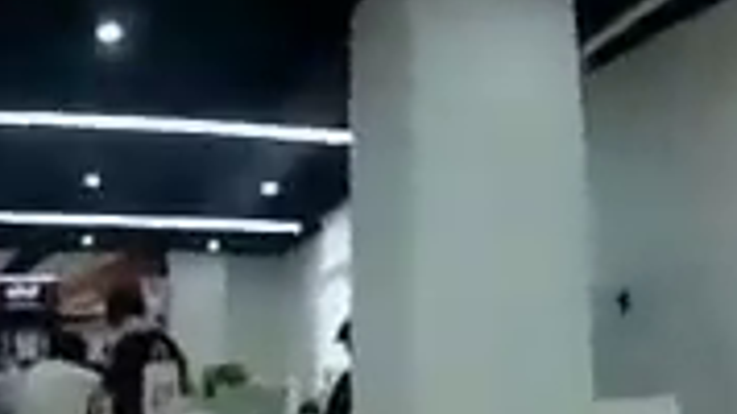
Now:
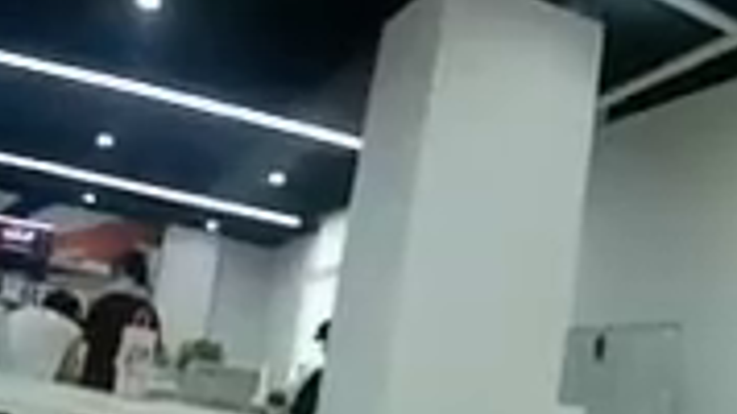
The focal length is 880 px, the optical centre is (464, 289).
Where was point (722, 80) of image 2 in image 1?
[698, 10]
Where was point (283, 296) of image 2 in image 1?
[298, 303]
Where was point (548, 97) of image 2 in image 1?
[529, 57]
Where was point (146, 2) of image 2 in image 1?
[107, 34]
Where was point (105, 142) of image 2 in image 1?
[92, 182]
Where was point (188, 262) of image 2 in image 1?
[196, 287]
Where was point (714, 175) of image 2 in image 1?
[709, 107]
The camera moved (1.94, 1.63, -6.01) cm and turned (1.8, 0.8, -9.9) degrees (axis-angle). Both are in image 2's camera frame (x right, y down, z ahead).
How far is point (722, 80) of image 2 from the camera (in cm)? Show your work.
Same point in image 1: (698, 10)
Lens distortion: too large to triangulate
Estimated depth ≈ 384.4 cm
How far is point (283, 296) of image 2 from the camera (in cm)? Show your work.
Same point in image 1: (298, 303)
Lens distortion: small
With the camera's turn undone = (298, 303) rotated by (-1.8, -0.8, 9.9) degrees = (283, 301)
Parallax in y = 301 - 296 = 5 px, too small to triangulate
Estimated depth ≈ 566.7 cm
